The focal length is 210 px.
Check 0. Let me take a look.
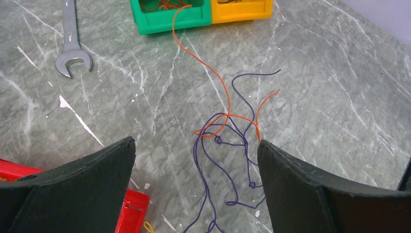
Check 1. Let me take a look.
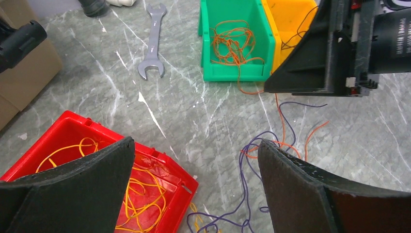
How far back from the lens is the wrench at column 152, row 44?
Approximately 42.1 cm
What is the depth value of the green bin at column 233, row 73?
Approximately 36.1 cm
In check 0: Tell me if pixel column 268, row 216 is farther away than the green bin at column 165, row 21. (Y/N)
N
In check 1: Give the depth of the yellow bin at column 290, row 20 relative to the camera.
Approximately 47.0 cm
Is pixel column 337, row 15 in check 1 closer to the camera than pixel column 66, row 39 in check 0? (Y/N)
Y
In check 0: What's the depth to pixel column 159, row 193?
Approximately 25.5 cm
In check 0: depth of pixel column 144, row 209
Approximately 21.6 cm
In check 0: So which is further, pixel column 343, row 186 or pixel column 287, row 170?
Pixel column 287, row 170
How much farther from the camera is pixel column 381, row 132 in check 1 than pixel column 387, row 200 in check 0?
33.3 cm
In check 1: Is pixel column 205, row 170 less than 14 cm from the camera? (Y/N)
N
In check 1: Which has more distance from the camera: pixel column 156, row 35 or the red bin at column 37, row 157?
Pixel column 156, row 35
